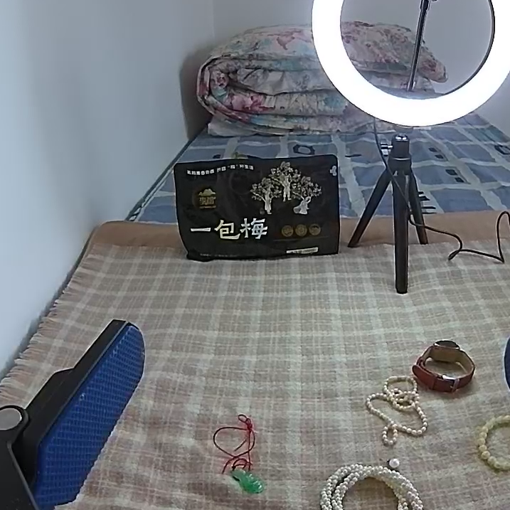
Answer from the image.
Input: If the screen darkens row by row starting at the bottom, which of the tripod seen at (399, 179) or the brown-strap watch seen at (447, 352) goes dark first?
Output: the brown-strap watch
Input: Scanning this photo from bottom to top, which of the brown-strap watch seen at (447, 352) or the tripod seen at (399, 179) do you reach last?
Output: the tripod
